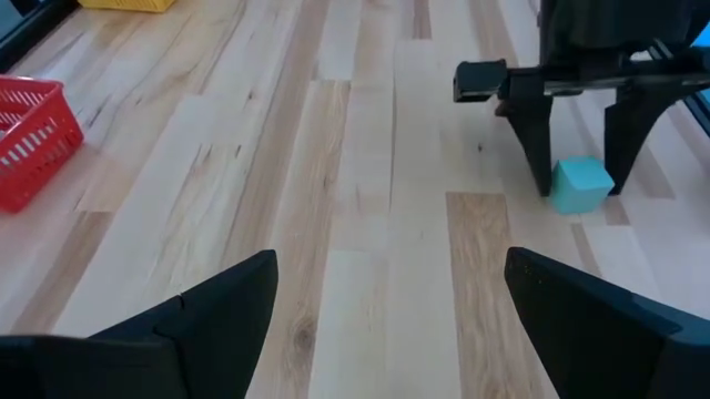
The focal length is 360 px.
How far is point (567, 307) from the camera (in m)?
0.079
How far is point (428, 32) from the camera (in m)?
0.430
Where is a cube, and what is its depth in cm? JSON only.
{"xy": [582, 184], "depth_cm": 25.4}
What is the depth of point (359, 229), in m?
0.274
